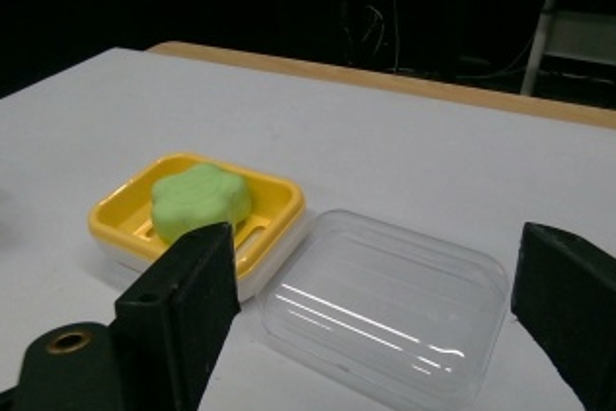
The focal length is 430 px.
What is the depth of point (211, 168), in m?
0.29
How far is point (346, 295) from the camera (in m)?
0.26
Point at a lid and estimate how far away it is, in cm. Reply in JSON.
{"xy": [383, 297], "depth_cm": 25.7}
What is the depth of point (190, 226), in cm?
25.9
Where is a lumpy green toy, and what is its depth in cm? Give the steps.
Pixel: (203, 195)
Edge pixels: (152, 212), (246, 186)
Size in the image = √((246 − 152)² + (212 − 186)²) = 98 px
Actual size ≈ 6.0 cm
Depth = focal length × actual size ÷ size in the image = 430 × 6.0 ÷ 98 = 26.3 cm
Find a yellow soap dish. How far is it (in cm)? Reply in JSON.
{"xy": [271, 228], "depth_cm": 25.5}
